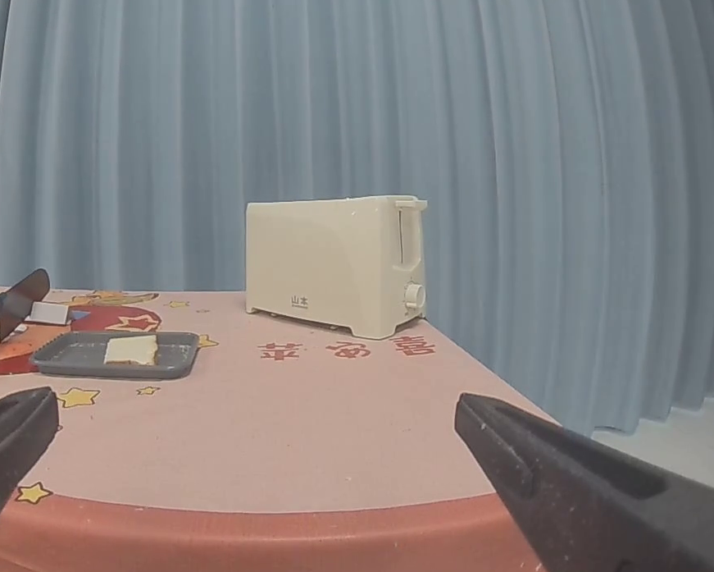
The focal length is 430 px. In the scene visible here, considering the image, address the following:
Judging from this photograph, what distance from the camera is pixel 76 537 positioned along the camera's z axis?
0.176 meters

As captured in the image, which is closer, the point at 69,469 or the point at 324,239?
the point at 69,469

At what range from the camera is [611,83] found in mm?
1352

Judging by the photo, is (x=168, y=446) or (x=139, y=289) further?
(x=139, y=289)

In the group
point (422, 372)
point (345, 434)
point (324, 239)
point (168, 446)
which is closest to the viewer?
point (168, 446)

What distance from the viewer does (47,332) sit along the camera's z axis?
17.80 inches

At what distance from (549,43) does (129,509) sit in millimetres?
1627

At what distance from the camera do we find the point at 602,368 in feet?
5.020

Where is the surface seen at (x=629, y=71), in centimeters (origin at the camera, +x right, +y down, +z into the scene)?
(103.7, -70.6, 135.0)

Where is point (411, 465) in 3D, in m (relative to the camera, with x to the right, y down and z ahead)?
(0.035, 0.108, 0.261)

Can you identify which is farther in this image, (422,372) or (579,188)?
(579,188)

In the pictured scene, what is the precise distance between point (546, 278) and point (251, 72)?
45.29 inches

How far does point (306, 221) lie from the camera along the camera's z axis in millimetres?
524

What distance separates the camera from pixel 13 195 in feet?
3.435

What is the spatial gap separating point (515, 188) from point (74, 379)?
132.9 cm

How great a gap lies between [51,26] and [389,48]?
3.737ft

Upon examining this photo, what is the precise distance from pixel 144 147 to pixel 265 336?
932 millimetres

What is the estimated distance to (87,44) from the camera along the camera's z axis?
40.83 inches

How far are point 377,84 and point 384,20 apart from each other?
0.726 feet

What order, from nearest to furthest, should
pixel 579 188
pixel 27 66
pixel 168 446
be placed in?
pixel 168 446, pixel 27 66, pixel 579 188

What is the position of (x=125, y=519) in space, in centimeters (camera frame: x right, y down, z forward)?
(-10.7, 12.3, 18.8)

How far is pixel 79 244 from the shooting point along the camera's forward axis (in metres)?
1.160

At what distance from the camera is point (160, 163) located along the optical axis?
1.133 meters
